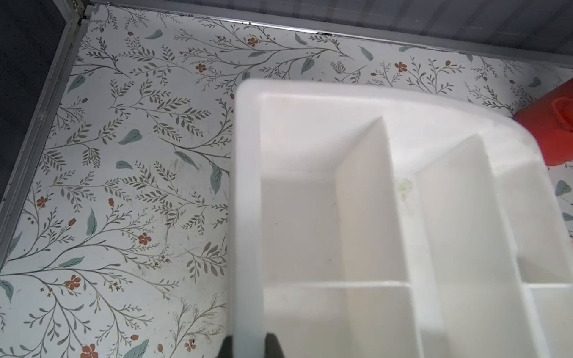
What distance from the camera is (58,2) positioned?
1.383ft

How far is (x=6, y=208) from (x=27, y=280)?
0.367 ft

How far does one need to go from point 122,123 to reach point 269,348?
1.269 feet

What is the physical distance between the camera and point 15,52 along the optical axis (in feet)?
1.156

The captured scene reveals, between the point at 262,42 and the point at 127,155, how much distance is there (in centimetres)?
26.5

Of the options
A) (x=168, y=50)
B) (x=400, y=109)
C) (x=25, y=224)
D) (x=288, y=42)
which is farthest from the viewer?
(x=288, y=42)

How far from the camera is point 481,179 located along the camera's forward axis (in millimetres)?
176

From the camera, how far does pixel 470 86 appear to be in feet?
1.649

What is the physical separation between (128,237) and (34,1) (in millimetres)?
363

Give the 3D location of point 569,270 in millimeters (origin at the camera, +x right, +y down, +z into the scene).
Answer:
(144, 45, 167)

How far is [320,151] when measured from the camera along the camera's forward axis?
0.180m

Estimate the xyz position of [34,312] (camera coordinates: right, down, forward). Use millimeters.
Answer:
(-288, 143, 283)

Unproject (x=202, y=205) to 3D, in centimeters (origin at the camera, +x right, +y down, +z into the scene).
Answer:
(-11.1, 3.3, 35.9)

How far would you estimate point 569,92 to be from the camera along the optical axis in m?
0.414

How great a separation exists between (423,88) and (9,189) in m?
0.629

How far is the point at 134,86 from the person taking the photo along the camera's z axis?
0.395 m

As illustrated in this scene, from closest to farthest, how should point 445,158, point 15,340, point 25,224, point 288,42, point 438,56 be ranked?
point 445,158 < point 15,340 < point 25,224 < point 288,42 < point 438,56

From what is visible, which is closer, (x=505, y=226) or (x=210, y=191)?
(x=505, y=226)

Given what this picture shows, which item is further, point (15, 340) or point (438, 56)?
point (438, 56)

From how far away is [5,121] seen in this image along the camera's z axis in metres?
0.343

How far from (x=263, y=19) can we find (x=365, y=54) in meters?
0.175

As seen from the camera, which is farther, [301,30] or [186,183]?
[301,30]

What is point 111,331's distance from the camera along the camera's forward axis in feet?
0.965
